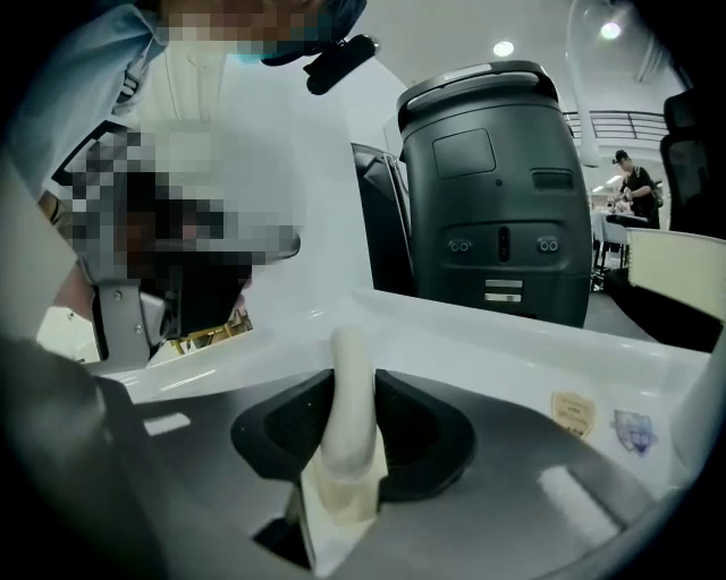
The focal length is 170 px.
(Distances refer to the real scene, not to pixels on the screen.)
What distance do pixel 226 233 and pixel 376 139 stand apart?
1959mm

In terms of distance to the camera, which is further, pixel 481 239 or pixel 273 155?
pixel 481 239

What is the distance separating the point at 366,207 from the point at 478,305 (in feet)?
1.75

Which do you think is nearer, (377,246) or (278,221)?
(278,221)

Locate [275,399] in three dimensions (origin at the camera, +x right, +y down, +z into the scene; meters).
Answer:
(-0.038, 0.049, 0.063)

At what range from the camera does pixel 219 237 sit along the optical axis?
0.08 metres

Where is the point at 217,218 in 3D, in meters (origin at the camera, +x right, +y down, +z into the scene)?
(-0.084, -0.040, 0.078)

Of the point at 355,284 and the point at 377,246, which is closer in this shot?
the point at 355,284

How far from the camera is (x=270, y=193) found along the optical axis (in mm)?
208

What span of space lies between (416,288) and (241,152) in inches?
22.65

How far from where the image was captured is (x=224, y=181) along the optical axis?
166mm

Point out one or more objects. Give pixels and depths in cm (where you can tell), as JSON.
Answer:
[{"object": "dark grey machine", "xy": [499, 193], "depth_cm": 31.2}, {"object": "soap", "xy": [345, 414]}]

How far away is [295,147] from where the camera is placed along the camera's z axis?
0.706 ft

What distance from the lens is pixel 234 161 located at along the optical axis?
0.17 meters

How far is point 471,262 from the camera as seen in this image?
1.336 ft

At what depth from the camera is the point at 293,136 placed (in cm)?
20.8

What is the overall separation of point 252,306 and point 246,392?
18.8 centimetres

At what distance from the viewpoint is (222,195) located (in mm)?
169
